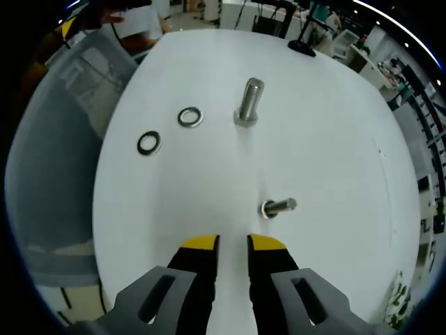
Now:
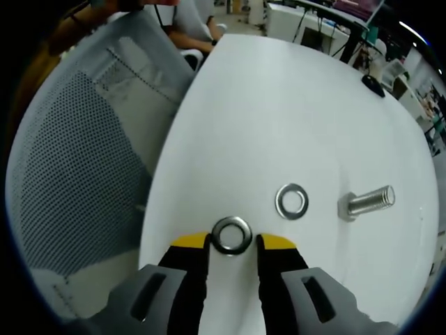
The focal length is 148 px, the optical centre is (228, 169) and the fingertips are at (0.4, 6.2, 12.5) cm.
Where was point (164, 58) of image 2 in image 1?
[120, 66]
